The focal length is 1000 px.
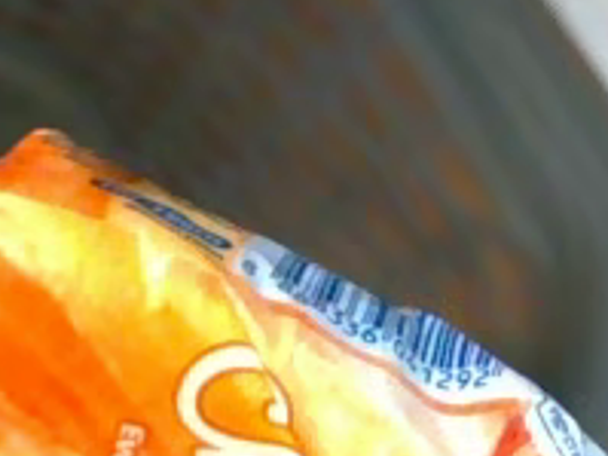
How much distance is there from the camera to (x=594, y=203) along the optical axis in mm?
606

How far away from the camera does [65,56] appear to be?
485 mm

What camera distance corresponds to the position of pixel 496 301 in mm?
562

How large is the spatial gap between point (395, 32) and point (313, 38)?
0.055m

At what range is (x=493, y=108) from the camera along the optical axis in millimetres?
604

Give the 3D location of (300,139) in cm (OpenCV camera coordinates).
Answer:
(-0.1, -4.9, 55.3)

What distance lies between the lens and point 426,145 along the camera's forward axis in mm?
580

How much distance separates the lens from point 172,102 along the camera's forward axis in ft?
1.719

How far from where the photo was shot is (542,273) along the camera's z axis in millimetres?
579

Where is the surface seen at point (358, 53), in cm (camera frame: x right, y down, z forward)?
(3.3, -10.2, 58.4)

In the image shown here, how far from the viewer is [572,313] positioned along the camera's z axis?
576 mm

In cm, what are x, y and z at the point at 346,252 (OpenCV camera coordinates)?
(2.4, 1.4, 54.1)

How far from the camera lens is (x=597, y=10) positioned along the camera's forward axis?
62.8cm
